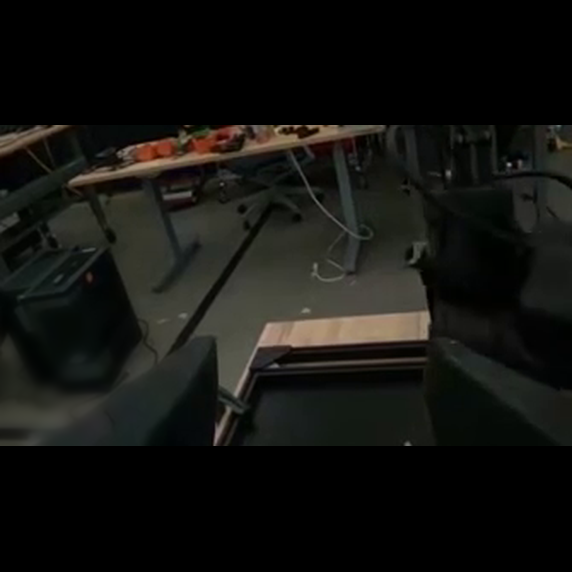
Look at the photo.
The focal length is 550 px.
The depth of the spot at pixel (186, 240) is 14 ft.
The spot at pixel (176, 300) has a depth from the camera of 11 ft.
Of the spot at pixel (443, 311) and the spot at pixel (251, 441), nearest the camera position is the spot at pixel (443, 311).
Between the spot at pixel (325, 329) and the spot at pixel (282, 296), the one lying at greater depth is the spot at pixel (282, 296).
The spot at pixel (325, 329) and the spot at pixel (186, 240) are 11 ft apart.
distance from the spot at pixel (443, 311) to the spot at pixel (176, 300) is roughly 10 ft
